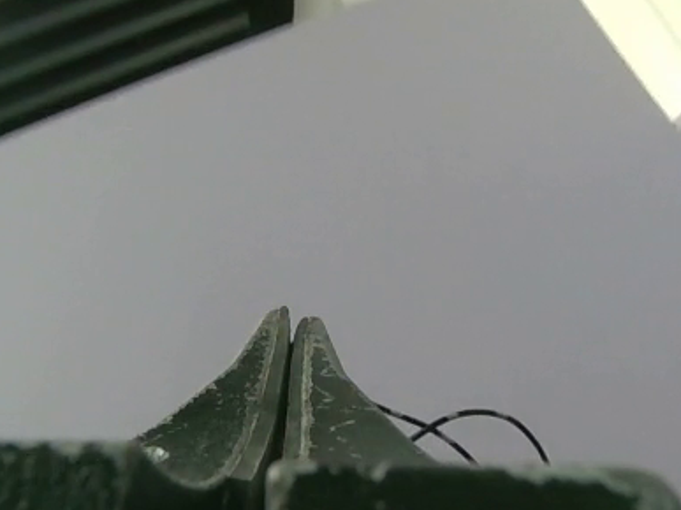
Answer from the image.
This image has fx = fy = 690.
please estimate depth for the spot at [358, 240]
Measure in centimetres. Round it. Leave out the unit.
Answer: 82
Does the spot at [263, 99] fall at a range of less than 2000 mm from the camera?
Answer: yes
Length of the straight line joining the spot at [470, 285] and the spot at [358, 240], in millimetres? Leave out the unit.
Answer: 141
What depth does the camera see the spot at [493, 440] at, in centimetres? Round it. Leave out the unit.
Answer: 74
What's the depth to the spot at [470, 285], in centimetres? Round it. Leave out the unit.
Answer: 81
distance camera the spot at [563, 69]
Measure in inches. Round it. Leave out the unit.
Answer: 37
